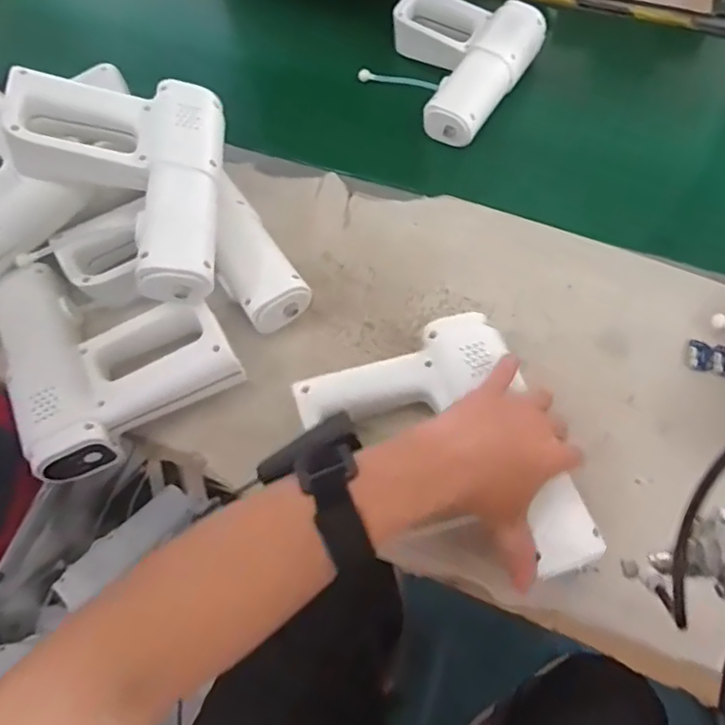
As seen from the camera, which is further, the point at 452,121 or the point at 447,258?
the point at 452,121

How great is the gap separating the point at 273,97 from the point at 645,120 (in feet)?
2.282

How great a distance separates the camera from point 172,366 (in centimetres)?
51.3

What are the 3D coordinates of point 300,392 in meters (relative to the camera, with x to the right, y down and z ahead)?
(-0.050, 0.022, 0.482)

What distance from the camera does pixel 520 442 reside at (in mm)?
390

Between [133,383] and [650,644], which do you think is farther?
[133,383]

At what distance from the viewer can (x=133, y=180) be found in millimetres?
583

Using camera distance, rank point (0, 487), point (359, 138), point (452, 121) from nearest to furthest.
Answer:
point (452, 121) → point (0, 487) → point (359, 138)

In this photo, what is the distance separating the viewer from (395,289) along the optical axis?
1.897ft

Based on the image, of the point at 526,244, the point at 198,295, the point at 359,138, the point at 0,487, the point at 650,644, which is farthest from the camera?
the point at 359,138

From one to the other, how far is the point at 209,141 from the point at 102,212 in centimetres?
14.0

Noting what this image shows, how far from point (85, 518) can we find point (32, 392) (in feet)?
1.952

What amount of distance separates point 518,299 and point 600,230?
780mm

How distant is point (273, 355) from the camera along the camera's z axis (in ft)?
1.838

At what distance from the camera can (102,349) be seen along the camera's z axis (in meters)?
0.535

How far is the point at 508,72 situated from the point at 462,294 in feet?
0.962

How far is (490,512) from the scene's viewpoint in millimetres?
395

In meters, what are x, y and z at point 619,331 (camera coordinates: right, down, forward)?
(0.235, -0.030, 0.529)

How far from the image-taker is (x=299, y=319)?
57.0cm

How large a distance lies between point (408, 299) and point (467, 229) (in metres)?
0.094

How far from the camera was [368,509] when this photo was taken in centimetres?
35.9

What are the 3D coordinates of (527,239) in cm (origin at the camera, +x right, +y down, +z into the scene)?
(16.5, -12.4, 56.8)

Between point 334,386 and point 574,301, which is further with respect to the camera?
point 574,301
